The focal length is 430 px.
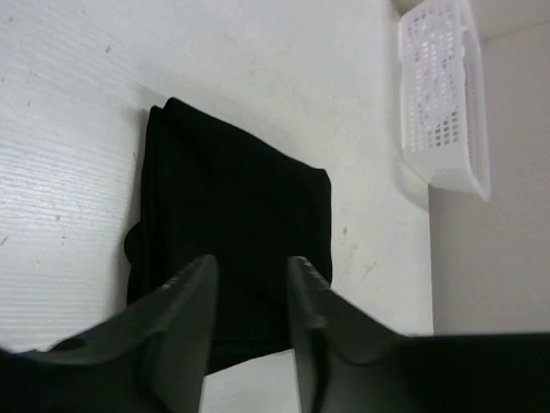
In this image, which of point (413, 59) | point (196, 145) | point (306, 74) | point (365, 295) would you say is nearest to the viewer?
point (196, 145)

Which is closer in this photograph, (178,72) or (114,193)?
(114,193)

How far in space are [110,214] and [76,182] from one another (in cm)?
2.7

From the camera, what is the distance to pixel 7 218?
0.198 metres

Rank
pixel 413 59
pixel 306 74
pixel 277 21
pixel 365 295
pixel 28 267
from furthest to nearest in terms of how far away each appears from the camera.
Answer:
pixel 413 59, pixel 365 295, pixel 306 74, pixel 277 21, pixel 28 267

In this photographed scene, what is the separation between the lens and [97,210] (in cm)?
23.8

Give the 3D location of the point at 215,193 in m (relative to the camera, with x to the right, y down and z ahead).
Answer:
(-0.044, -0.009, 0.308)

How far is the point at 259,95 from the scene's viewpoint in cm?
38.2

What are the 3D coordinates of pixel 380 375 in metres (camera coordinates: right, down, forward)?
(0.011, 0.018, 0.044)

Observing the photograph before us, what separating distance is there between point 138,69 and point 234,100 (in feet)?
0.315

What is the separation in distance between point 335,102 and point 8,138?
38.2cm

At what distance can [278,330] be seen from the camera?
358 mm

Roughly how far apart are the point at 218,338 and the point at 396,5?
0.690 metres

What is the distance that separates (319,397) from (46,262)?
0.186m

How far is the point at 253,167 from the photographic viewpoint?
0.347 m

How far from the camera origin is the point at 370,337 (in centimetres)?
7.6

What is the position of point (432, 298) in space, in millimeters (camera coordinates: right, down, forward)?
(312, 181, 841)

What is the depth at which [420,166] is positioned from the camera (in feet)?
2.329

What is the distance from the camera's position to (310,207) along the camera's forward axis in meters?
0.416

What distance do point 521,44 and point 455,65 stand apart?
28.4 cm

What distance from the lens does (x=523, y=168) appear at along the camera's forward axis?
0.799 metres

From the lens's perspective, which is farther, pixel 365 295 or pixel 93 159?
pixel 365 295
